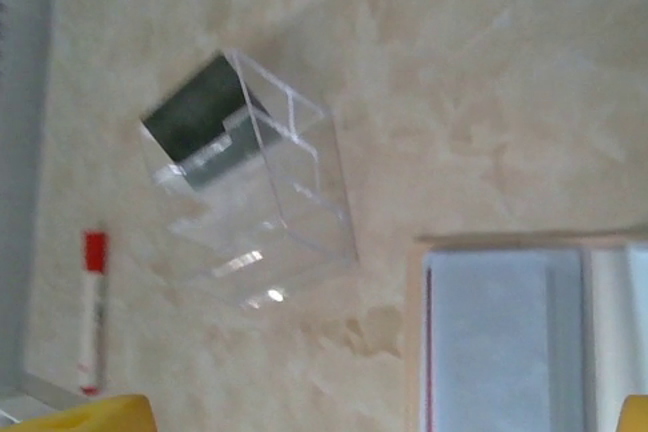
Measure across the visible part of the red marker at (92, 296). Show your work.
True size ~ 14.4 cm
Endpoints: (89, 395), (95, 232)
Size in pixels = sqrt((95 - 89)**2 + (395 - 232)**2) = 163 px
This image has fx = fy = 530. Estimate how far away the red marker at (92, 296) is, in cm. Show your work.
Depth = focal length * true size / size in pixels = 530 * 14.4 / 163 = 46.8 cm
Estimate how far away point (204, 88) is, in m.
0.284
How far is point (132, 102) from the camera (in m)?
0.474
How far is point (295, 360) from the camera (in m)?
0.311
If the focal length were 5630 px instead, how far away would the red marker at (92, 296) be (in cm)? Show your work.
Depth = focal length * true size / size in pixels = 5630 * 14.4 / 163 = 497.4 cm
